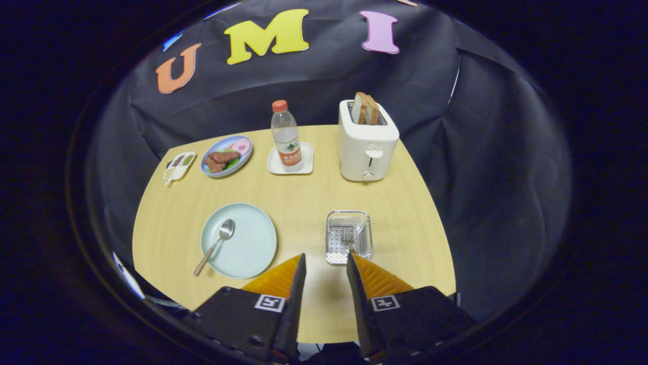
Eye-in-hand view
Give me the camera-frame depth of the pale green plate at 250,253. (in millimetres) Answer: 298 mm
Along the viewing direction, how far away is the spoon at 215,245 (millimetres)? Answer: 282 mm
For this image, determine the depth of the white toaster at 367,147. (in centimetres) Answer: 32.3 cm
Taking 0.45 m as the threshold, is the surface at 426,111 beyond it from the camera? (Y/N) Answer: Y
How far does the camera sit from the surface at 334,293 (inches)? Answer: 10.1 in
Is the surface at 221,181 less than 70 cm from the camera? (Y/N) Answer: Y
